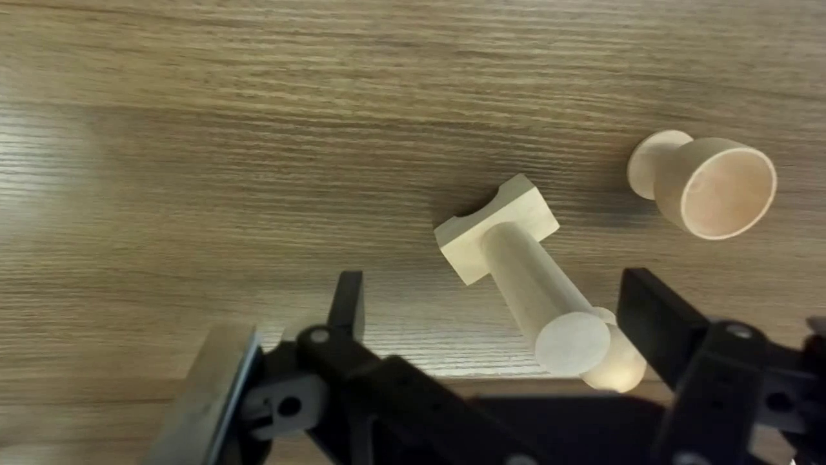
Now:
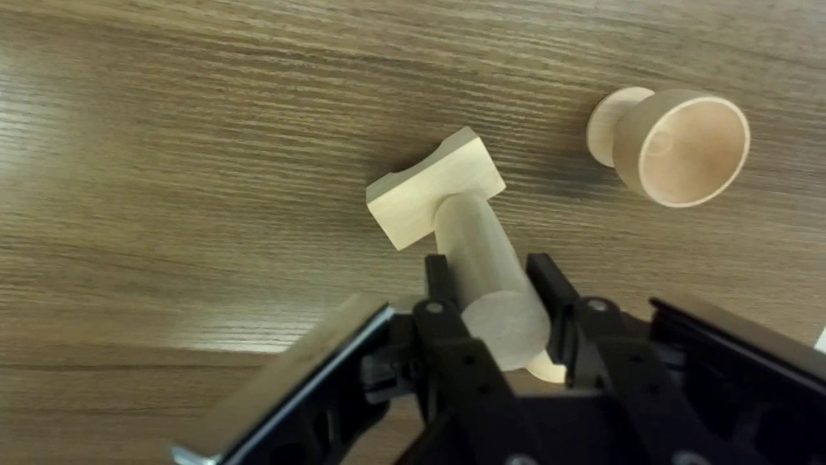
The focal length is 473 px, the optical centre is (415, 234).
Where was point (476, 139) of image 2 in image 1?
[533, 188]
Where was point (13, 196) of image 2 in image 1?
[137, 257]
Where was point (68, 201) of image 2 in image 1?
[182, 258]
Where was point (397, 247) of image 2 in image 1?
[466, 280]
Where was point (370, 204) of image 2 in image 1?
[444, 246]
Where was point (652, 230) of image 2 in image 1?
[690, 251]
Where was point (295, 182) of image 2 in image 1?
[373, 230]
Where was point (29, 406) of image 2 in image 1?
[144, 435]
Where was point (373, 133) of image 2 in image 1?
[440, 184]
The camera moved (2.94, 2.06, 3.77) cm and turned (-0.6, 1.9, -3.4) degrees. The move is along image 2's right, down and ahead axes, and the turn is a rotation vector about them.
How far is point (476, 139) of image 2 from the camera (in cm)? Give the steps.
Match in image 1: (533, 188)
Lens distortion: small
With the camera's turn undone = (533, 188) rotated by (0.6, -1.9, 3.4) degrees = (519, 190)
Parallax in y = 190 − 139 = 51 px
Pixels from centre = 190 − 234 = -44 px
Depth = (focal length × move down − pixels from centre × move ahead) / parallax = (473 × 2.06 − (-44) × 3.77) / 51 = (974.38 − (-165.88)) / 51 = 1140.26 / 51 = 22.4 cm
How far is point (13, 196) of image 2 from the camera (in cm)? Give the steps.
Match in image 1: (137, 257)
Lens distortion: small
With the camera's turn undone = (137, 257) rotated by (0.6, -1.9, 3.4) degrees = (115, 235)
Parallax in x = 115 − 13 = 102 px
Pixels from centre = 115 − 415 = -300 px
Depth = (focal length × move right − pixels from centre × move ahead) / parallax = (473 × 2.94 − (-300) × 3.77) / 102 = (1390.62 − (-1131)) / 102 = 2521.62 / 102 = 24.7 cm
